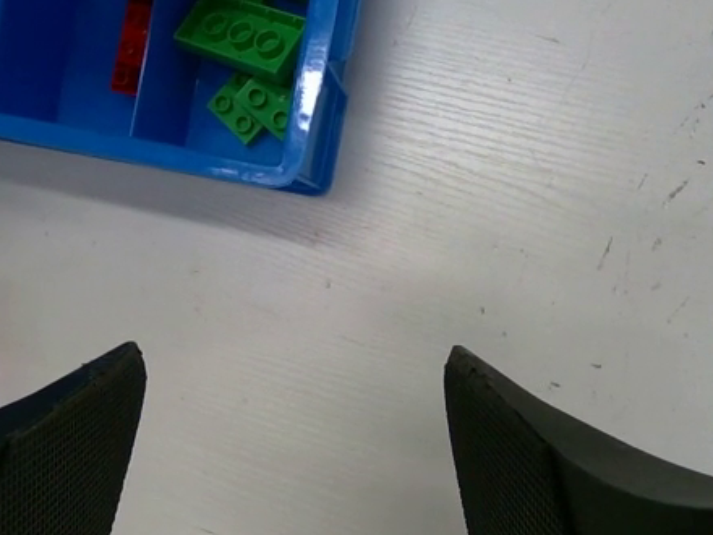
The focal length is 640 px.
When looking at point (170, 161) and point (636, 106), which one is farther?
point (636, 106)

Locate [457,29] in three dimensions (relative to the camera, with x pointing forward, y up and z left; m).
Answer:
(0.332, 0.122, -0.051)

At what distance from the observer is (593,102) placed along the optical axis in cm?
32.2

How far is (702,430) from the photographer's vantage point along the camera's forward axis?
315 mm

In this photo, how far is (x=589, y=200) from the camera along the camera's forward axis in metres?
0.32

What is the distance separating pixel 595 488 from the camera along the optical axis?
0.07 m

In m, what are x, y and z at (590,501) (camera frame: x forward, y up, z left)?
(0.071, -0.026, -0.026)

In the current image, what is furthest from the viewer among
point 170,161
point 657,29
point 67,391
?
point 657,29

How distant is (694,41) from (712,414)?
18.0 centimetres

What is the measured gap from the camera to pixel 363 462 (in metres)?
0.34

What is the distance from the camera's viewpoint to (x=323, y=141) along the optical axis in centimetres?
30.1

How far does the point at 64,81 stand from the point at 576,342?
317mm

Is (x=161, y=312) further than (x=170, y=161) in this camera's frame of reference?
Yes

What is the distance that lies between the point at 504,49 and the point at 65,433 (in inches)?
11.53

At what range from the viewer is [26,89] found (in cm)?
33.4

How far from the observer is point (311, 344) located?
0.34 metres

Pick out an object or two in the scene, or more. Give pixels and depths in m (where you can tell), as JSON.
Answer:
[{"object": "red brick", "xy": [133, 33]}, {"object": "tray", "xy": [206, 158], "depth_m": 0.265}, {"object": "green bricks", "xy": [239, 33], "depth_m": 0.311}]

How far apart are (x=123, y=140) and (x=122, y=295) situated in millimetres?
122
